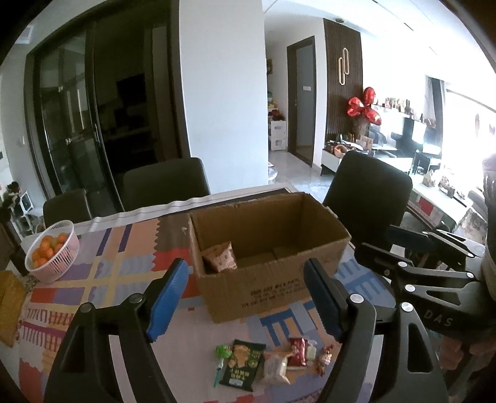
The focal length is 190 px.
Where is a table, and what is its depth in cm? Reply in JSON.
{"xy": [139, 253], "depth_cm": 44.4}
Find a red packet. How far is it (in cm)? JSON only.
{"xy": [297, 354], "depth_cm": 22.2}
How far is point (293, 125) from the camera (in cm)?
325.8
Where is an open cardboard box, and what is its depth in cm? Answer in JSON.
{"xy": [267, 266], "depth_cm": 22.7}
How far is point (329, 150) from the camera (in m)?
2.220
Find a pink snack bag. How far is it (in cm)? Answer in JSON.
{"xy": [222, 257], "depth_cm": 35.7}
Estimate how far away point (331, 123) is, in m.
2.171
